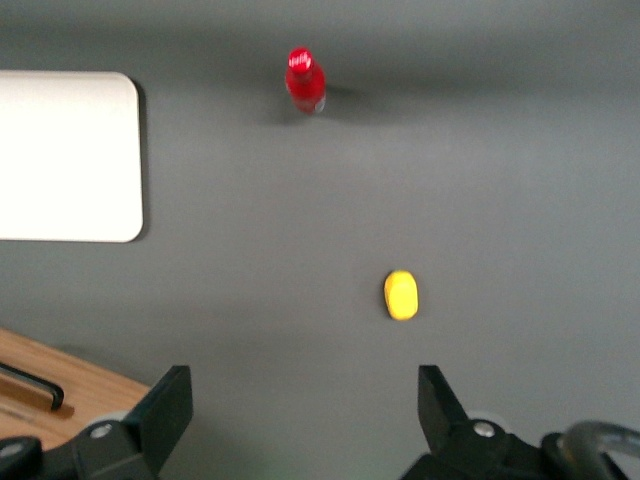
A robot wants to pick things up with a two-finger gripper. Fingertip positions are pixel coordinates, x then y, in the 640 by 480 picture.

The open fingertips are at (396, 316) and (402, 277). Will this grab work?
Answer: No

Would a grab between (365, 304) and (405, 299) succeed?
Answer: No

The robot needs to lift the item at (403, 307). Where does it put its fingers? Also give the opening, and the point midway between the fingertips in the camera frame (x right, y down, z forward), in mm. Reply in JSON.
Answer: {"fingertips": [[378, 295], [420, 290]], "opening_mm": 70, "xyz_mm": [122, 86, 632]}

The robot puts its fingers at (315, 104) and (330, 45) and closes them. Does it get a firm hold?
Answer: No

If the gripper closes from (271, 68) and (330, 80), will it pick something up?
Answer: Yes

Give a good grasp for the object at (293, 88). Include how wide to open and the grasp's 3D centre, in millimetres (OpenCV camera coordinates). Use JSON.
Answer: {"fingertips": [[280, 81], [325, 71]], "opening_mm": 55, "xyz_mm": [-26, -194, 455]}

